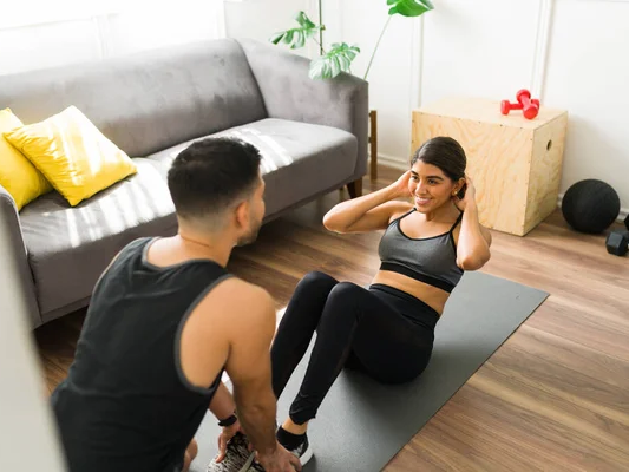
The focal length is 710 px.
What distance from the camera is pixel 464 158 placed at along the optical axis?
6.97 feet

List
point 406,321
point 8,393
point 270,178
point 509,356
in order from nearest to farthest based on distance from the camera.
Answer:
point 8,393, point 406,321, point 509,356, point 270,178

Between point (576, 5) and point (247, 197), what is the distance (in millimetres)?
2400

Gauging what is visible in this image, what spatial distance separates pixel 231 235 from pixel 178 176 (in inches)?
6.5

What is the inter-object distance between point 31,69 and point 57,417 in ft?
7.64

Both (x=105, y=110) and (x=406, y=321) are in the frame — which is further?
(x=105, y=110)

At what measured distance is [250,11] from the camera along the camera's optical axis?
3957 millimetres

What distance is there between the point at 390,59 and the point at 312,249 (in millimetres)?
1354

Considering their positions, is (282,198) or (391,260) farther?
(282,198)

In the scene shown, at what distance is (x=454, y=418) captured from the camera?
2156 millimetres

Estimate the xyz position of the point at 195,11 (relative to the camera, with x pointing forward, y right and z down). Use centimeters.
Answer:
(381, -64, -121)

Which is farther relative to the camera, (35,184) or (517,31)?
(517,31)

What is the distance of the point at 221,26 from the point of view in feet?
12.7

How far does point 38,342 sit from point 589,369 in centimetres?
195

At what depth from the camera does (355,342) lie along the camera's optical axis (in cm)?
199

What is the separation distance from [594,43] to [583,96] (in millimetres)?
249

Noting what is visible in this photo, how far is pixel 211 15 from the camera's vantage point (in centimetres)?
386

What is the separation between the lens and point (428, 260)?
2.13 metres

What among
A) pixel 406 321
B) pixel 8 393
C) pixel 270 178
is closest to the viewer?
pixel 8 393

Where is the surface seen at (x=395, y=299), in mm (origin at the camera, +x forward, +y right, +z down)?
(2126, 245, 190)

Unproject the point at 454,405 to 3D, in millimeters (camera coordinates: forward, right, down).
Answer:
(2209, 440, 530)

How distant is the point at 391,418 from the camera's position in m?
2.15

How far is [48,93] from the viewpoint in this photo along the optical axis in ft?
9.68
